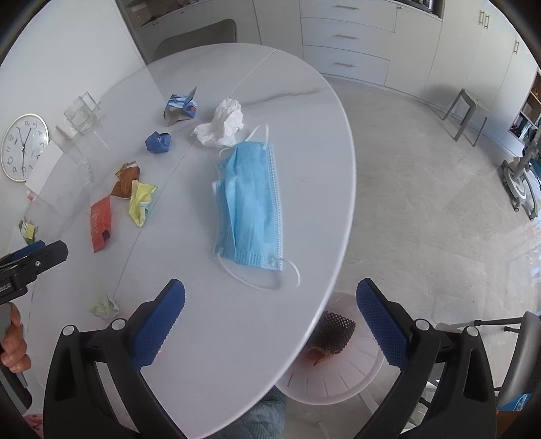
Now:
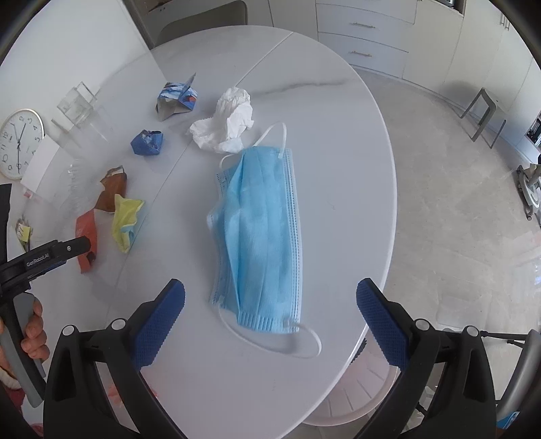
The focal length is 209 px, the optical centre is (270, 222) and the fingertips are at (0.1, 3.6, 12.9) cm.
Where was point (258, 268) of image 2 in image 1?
[248, 216]
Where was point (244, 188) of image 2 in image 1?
[238, 166]
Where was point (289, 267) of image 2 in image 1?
[271, 219]
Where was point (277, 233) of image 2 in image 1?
[262, 195]
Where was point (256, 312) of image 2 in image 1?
[247, 250]
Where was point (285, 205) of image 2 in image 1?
[268, 180]
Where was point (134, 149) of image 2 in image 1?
[147, 147]
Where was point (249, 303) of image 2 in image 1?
[242, 243]
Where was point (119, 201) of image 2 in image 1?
[137, 184]
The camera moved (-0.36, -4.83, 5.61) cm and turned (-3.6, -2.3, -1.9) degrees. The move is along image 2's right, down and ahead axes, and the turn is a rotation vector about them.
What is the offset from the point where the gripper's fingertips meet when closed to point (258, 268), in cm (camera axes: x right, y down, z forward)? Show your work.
Match in image 1: (248, 216)
Lens distortion: small
With the camera's turn undone = (248, 216) rotated by (3.6, 2.3, 1.9) degrees = (257, 202)
Parallax in y = 202 - 268 = -66 px
Pixels from centre = 202 - 222 = -20 px
Depth = (focal length × move down - pixels from centre × move ahead) / parallax = (209 × (-4.83) - (-20) × 5.61) / (-66) = (-1009.47 - (-112.2)) / (-66) = -897.27 / (-66) = 13.6 cm
Right of the camera = (x - centre x) × depth / focal length = (258 - 270) × 13.6 / 209 = -0.8 cm
Down from the camera = (y - centre y) × depth / focal length = (268 - 222) × 13.6 / 209 = 3.0 cm
From the fingertips = (right, down, depth) - fingertips = (-0.8, 3.0, 13.6) - (0.1, 3.6, 12.9) = (-0.9, -0.6, 0.7) cm
If I closed now, would that point be between the fingertips? maybe
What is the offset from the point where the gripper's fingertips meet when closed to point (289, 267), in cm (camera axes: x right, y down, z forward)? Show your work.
Match in image 1: (271, 219)
Lens distortion: small
With the camera's turn undone = (271, 219) rotated by (3.6, 2.3, 1.9) degrees = (280, 206)
Parallax in y = 206 - 267 = -61 px
Pixels from centre = 206 - 222 = -16 px
Depth = (focal length × move down - pixels from centre × move ahead) / parallax = (209 × (-4.83) - (-16) × 5.61) / (-61) = (-1009.47 - (-89.76)) / (-61) = -919.71 / (-61) = 15.1 cm
Right of the camera = (x - centre x) × depth / focal length = (289 - 270) × 15.1 / 209 = 1.4 cm
Down from the camera = (y - centre y) × depth / focal length = (267 - 222) × 15.1 / 209 = 3.3 cm
From the fingertips = (right, down, depth) - fingertips = (1.4, 3.3, 15.1) - (0.1, 3.6, 12.9) = (1.3, -0.3, 2.2) cm
If I closed now, would that point be between the fingertips? no
